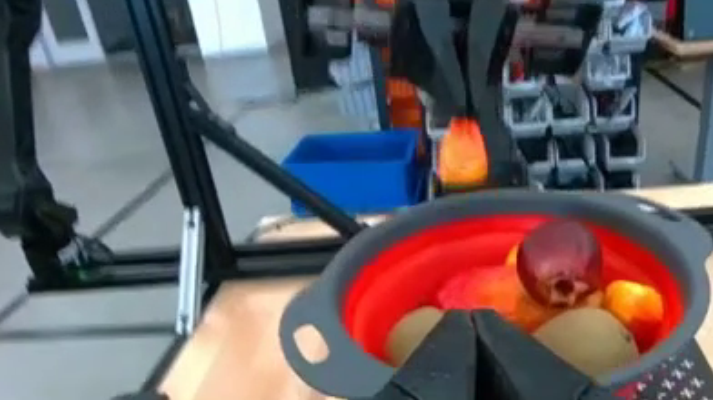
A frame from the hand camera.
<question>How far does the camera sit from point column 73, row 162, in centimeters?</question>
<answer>438.6</answer>
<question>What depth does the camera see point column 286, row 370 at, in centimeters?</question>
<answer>60.3</answer>
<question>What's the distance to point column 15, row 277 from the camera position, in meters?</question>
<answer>2.867</answer>
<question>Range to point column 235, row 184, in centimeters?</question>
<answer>337.6</answer>
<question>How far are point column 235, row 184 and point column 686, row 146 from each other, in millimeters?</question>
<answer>2465</answer>
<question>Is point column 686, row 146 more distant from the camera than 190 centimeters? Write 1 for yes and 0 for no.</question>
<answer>1</answer>
